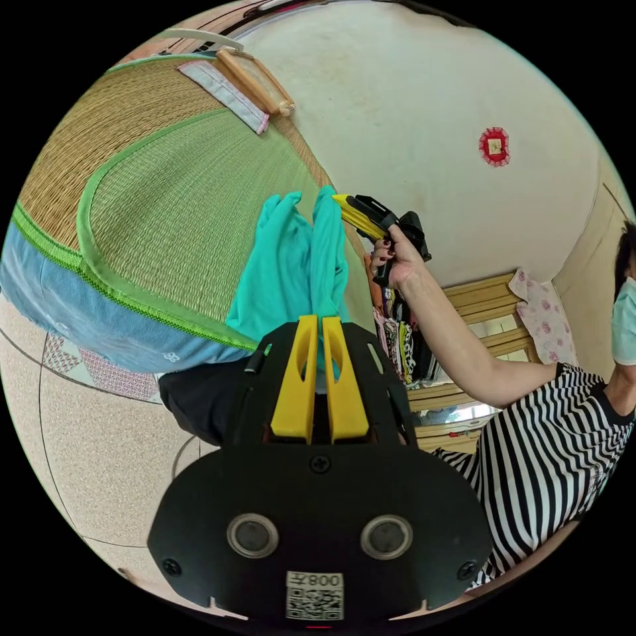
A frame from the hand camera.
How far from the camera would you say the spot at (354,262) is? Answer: 49.5 in
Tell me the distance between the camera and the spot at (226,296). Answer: 11.2 in
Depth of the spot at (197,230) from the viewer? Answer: 9.6 in
